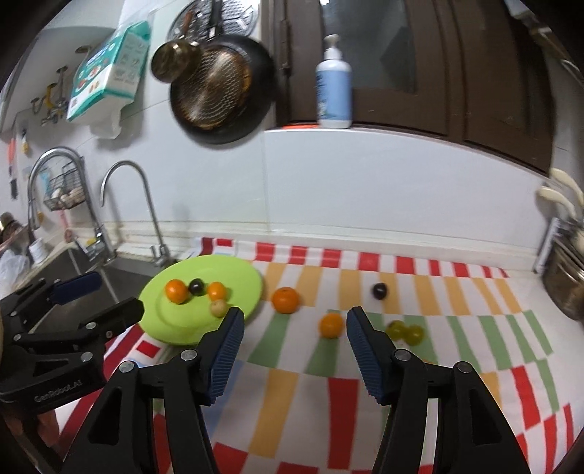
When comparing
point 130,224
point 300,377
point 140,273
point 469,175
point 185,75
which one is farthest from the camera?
point 130,224

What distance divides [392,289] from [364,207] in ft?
0.524

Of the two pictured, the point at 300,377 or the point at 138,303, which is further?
the point at 300,377

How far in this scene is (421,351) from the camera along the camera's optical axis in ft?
0.798

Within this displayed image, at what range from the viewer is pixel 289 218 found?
0.445 m

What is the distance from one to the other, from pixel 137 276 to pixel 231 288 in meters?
0.274

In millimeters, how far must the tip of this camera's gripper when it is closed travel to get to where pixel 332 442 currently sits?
158

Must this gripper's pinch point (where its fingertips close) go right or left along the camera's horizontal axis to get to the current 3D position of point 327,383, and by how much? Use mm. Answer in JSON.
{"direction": "right", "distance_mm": 35}

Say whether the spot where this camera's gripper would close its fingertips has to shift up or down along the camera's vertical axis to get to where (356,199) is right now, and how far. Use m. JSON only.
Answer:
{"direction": "up", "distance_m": 0.131}

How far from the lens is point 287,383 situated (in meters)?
0.224

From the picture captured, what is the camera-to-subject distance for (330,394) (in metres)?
0.209

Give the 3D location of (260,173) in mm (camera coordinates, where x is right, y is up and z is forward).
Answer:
(-67, 148, 406)

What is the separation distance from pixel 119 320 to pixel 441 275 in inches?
19.07

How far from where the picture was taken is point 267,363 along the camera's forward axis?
0.248 metres

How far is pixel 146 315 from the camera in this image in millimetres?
287

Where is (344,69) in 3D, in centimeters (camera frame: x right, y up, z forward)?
(8.4, 31.0, 28.4)

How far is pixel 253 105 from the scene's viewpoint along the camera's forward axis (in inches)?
12.30

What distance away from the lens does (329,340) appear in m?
0.278

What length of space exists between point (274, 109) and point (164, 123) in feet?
0.802

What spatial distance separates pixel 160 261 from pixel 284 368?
1.126ft

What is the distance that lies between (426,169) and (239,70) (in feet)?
1.195

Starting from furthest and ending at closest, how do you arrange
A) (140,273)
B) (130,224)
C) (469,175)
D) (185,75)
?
(130,224) → (140,273) → (469,175) → (185,75)

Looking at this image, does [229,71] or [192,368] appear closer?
[192,368]

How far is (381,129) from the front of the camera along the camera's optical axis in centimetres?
37.6

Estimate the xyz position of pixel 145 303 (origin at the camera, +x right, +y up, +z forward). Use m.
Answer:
(-0.251, -0.089, 0.309)

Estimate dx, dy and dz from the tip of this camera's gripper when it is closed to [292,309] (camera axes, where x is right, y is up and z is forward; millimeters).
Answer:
(-5, -46, 185)

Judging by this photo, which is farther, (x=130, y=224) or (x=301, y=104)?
(x=130, y=224)
